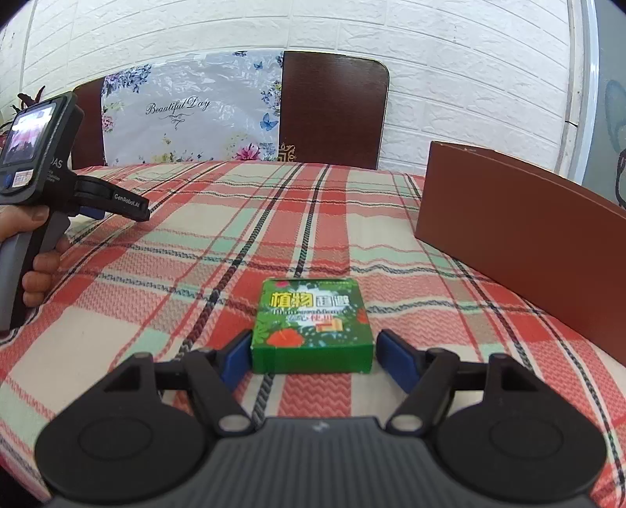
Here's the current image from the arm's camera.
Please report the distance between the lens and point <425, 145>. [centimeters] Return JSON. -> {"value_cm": 53.6}
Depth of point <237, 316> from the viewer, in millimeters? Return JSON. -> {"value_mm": 165}
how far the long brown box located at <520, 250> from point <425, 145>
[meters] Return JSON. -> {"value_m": 0.420}
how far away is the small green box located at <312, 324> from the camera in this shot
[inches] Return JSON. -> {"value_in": 5.0}
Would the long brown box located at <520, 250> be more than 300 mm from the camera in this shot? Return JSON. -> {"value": false}
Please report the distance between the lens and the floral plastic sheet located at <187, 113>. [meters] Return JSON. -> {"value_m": 0.501}
